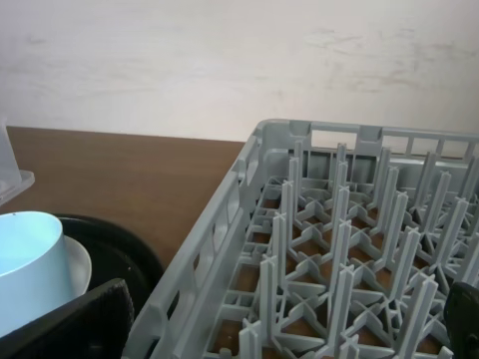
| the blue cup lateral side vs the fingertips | left |
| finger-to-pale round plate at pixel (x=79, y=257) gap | 296 mm |
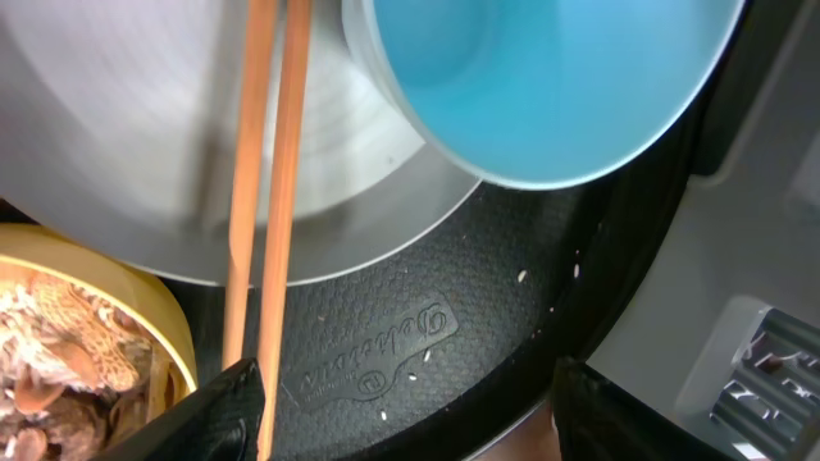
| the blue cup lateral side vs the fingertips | right |
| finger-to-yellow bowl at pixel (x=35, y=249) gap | 107 mm |
